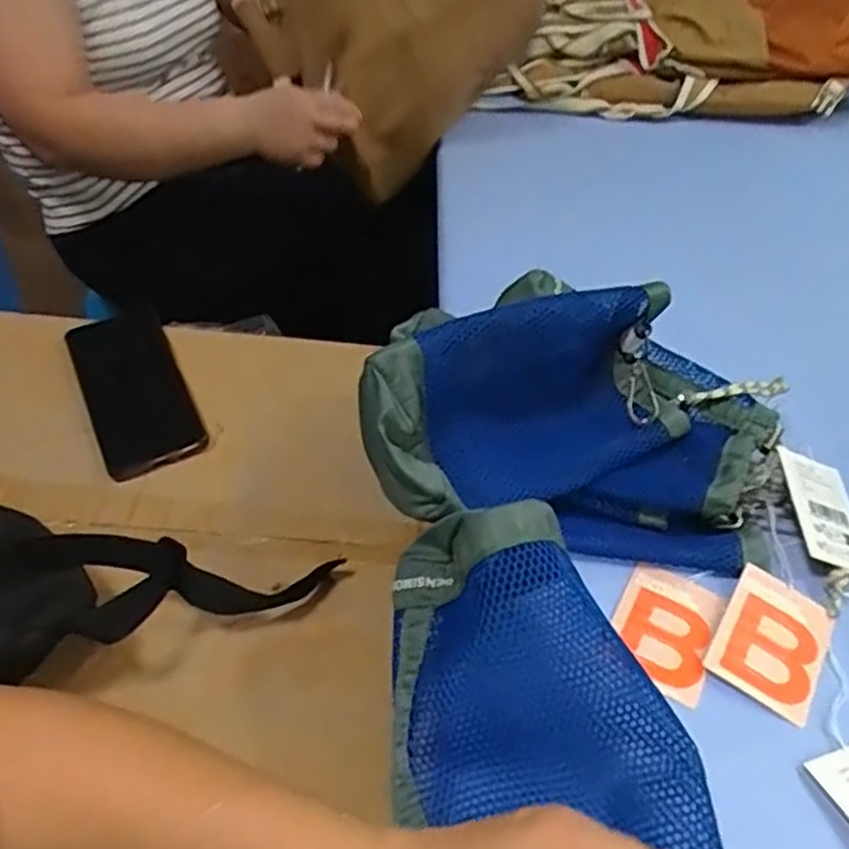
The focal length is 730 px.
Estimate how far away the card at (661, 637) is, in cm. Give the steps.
Opposite edges: (709, 590), (664, 695)
Actual span ≈ 6.4 cm
Apparent span = √((709 − 664)² + (695 − 590)²) = 114 px
Distance from the camera = focal length × actual span ÷ apparent span = 730 × 6.4 ÷ 114 = 41.0 cm
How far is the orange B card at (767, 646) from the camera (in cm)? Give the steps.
Opposite edges: (798, 591), (749, 696)
Actual span ≈ 6.4 cm
Apparent span = √((798 − 749)² + (696 − 591)²) = 116 px
Distance from the camera = focal length × actual span ÷ apparent span = 730 × 6.4 ÷ 116 = 40.3 cm
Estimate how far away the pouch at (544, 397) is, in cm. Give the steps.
Opposite edges: (374, 472), (687, 416)
Actual span ≈ 19.7 cm
Apparent span = √((687 − 374)² + (472 − 416)²) = 318 px
Distance from the camera = focal length × actual span ÷ apparent span = 730 × 19.7 ÷ 318 = 45.2 cm
